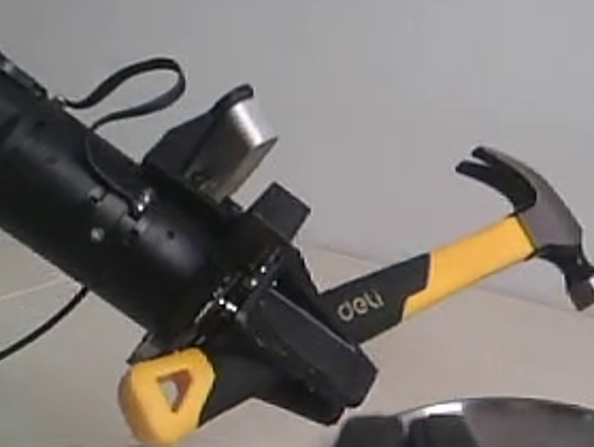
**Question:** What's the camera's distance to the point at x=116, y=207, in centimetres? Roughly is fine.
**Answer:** 42cm

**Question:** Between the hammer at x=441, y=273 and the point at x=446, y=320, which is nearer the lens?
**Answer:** the hammer at x=441, y=273

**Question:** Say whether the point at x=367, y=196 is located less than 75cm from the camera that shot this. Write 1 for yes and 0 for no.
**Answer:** 0

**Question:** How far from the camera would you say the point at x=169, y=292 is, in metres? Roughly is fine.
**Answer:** 0.42m

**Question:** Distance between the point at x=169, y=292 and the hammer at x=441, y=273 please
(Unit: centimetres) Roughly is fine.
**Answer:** 12cm

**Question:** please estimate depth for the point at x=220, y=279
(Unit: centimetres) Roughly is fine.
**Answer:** 41cm

